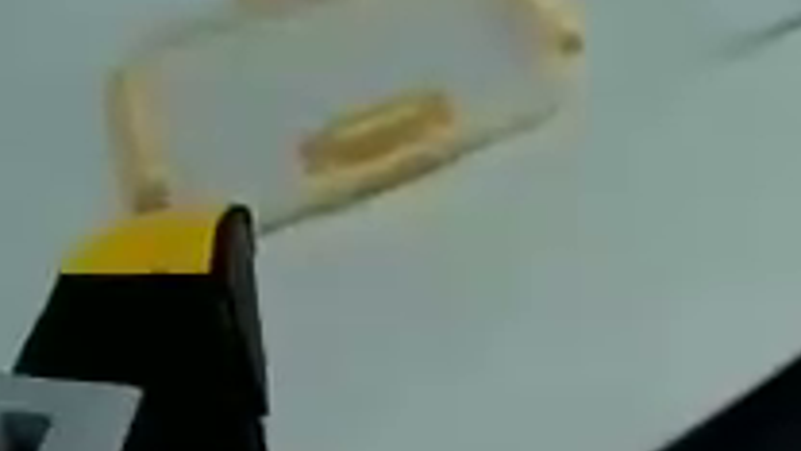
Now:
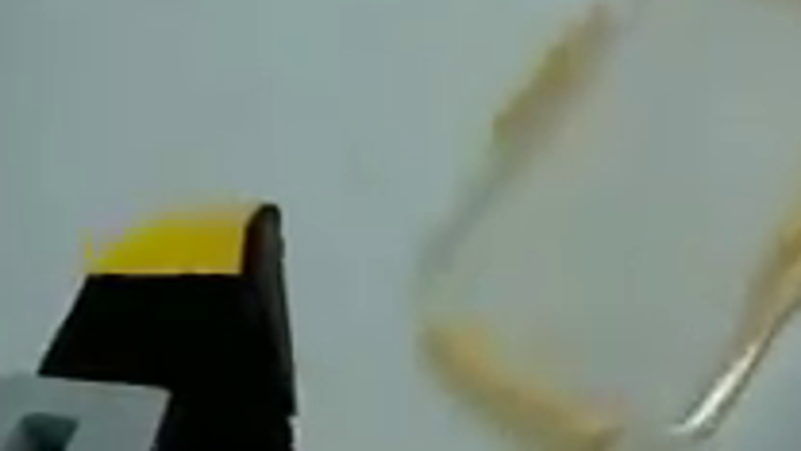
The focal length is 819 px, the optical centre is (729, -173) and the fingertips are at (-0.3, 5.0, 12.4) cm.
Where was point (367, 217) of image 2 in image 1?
out of view
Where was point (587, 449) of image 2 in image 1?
[148, 194]
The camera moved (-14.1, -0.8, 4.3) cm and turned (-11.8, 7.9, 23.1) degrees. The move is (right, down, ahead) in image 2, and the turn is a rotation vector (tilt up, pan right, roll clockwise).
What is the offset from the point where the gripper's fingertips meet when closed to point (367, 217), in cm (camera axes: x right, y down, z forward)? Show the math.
In image 1: out of view, so can't triangulate
Depth ≈ 23.7 cm
Right of the camera ≈ -12.4 cm
Down from the camera ≈ 13.3 cm
Offset = (right, down, depth) − fingertips = (-12.4, 13.3, 23.7) − (-0.3, 5.0, 12.4) = (-12.1, 8.3, 11.3) cm
Is that point where the fingertips would close? no
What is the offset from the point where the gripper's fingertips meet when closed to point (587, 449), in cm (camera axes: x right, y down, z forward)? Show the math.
In image 1: (148, 194)
Lens distortion: too large to triangulate
Depth ≈ 18.4 cm
Right of the camera ≈ -4.1 cm
Down from the camera ≈ 18.0 cm
Offset = (right, down, depth) − fingertips = (-4.1, 18.0, 18.4) − (-0.3, 5.0, 12.4) = (-3.8, 13.0, 6.0) cm
Is that point where the fingertips would close? no
